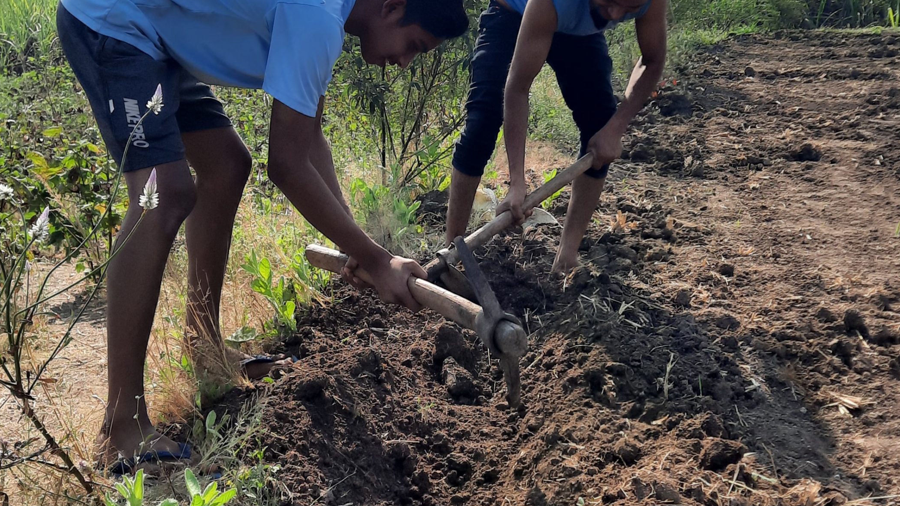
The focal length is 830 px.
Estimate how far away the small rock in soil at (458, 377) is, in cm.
328.5
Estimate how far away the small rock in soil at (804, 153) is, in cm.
593.0
